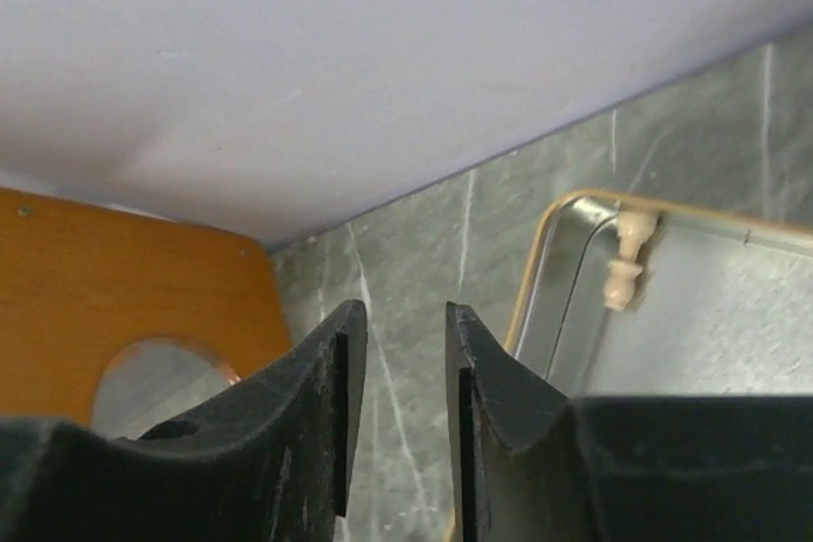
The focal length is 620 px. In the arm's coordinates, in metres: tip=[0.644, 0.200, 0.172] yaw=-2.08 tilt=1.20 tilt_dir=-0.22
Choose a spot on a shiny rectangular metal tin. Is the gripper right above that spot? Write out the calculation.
Shiny rectangular metal tin: pixel (556, 239)
Where the gripper would land: (629, 352)
Error right in the picture ~ -0.022 m
Error up in the picture ~ 0.050 m
Picture right, in the arm's axes = (cos(yaw), sin(yaw)) = (cos(-2.08), sin(-2.08)) = (-0.487, -0.873)
Picture up, in the arm's axes = (-sin(yaw), cos(yaw)) = (0.873, -0.487)
Move = error right * picture right + error up * picture up = -0.022 * (-0.487, -0.873) + 0.050 * (0.873, -0.487) = (0.054, -0.005) m
Target = tip + move = (0.644, 0.200) + (0.054, -0.005) = (0.698, 0.195) m
Length of the move = sqrt(0.054**2 + (-0.005)**2) = 0.054 m
Lined up (within 0.02 m)? 0.054 >= 0.02, so no
